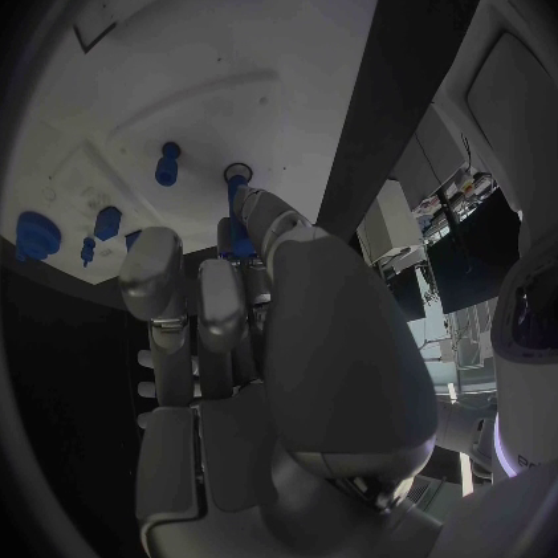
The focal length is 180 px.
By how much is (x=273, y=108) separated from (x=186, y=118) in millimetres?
52

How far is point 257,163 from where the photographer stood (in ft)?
0.410

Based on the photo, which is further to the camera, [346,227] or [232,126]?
[346,227]

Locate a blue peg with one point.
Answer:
(236, 224)

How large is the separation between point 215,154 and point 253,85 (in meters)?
0.046

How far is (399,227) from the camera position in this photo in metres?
1.214

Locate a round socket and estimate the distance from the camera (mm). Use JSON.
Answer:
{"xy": [237, 171], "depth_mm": 124}

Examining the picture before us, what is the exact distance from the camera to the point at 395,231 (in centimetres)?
119.8

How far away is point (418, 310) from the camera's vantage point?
43.73 inches

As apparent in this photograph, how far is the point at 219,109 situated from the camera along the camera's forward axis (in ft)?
0.264

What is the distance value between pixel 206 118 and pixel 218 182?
48mm

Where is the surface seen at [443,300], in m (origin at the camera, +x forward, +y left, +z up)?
(0.777, -0.966, -0.107)

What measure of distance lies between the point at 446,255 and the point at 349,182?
3.497ft

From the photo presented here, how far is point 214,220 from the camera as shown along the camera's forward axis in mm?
172

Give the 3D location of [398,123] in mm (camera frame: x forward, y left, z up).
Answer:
(109, -101, 107)

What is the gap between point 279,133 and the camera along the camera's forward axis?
0.106 metres

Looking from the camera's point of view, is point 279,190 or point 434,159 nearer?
point 279,190

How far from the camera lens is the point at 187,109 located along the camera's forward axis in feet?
0.243

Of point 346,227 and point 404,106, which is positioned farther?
point 346,227
